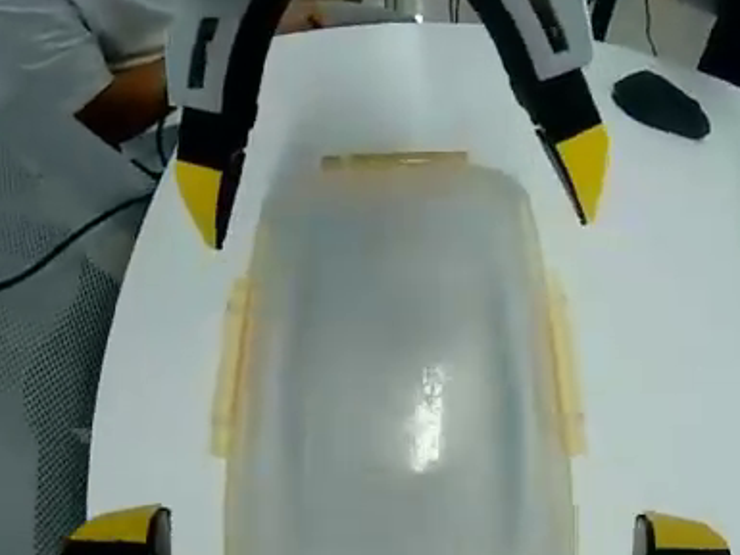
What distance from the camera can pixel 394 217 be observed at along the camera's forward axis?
0.25 meters

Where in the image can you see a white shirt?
(66,2)

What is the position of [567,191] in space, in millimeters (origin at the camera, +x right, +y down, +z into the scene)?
(79, -37, 148)

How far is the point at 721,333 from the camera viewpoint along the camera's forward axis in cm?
18.7

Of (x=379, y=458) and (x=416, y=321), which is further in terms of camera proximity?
(x=416, y=321)

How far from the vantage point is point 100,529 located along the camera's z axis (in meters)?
0.07

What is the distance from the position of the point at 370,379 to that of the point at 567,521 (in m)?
0.12

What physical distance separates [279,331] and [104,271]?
160mm

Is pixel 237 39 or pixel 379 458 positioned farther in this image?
pixel 379 458

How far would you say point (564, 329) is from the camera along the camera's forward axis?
20.1 cm

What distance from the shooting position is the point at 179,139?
13.9 centimetres

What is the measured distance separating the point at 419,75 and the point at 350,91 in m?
0.06

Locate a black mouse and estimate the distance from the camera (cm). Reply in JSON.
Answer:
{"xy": [662, 104], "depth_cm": 27.3}

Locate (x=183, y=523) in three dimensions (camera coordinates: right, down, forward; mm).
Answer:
(-101, 126, 168)

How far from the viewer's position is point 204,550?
0.16 m

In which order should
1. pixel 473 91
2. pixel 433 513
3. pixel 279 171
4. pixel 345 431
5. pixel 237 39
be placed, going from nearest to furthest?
pixel 237 39, pixel 433 513, pixel 345 431, pixel 279 171, pixel 473 91

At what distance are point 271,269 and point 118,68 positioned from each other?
1.567ft

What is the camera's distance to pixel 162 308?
0.765ft

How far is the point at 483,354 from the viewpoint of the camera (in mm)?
197
